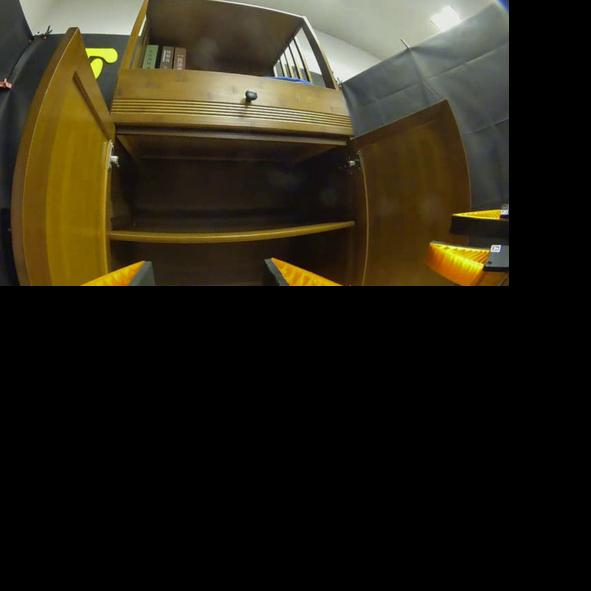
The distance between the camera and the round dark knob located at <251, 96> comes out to 478 mm.
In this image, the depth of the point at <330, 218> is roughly 596 mm.
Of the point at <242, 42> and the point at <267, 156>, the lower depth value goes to the point at <267, 156>.
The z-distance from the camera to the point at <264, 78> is 535 mm.
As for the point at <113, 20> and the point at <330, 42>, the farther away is the point at <330, 42>.
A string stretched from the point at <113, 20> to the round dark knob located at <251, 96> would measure 1838 mm.
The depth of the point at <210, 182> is 715 mm.
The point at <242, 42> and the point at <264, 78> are 472 mm apart.
